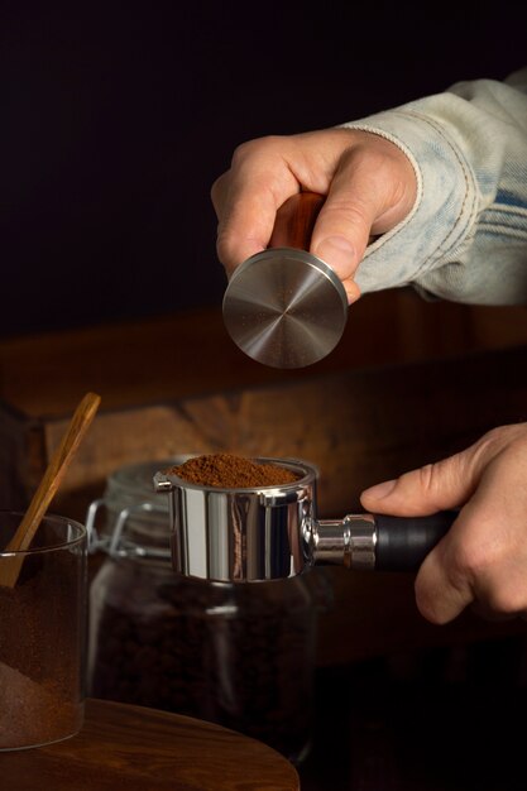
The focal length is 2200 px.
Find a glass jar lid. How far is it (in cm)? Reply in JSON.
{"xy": [133, 513], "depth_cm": 125.1}
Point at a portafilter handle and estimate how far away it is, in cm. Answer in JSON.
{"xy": [379, 540], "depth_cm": 100.3}
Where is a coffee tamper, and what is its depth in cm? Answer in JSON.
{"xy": [287, 295], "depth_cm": 94.7}
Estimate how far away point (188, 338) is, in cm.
165.3
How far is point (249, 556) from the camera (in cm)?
95.7
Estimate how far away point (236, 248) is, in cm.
101.9
